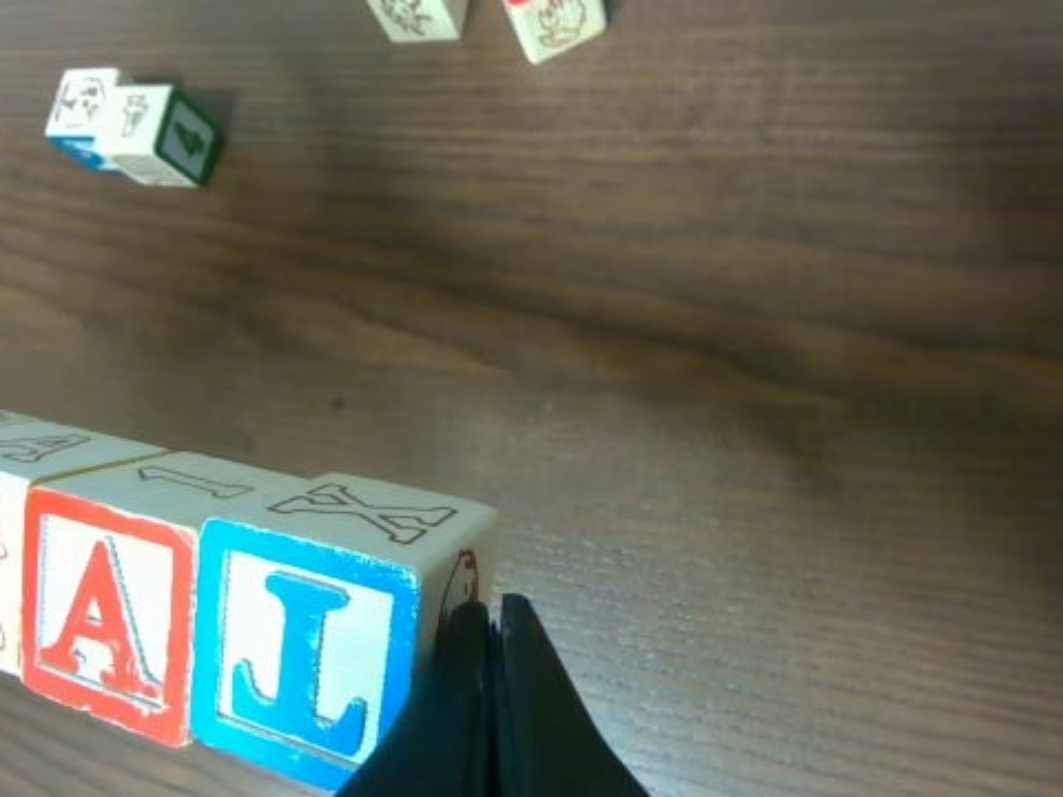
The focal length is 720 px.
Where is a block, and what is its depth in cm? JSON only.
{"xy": [339, 563], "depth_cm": 8.2}
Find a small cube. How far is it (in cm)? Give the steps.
Pixel: (158, 142)
Edge pixels: (156, 185), (162, 88)
Span in pixels = √((162 - 156)² + (185 - 88)²) = 97 px
Actual span ≈ 3.8 cm
Distance from the camera = focal length · actual span / span in pixels = 720 · 3.8 / 97 = 28.2 cm
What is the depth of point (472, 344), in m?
0.24
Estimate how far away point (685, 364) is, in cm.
22.1
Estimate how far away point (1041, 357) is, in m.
0.19
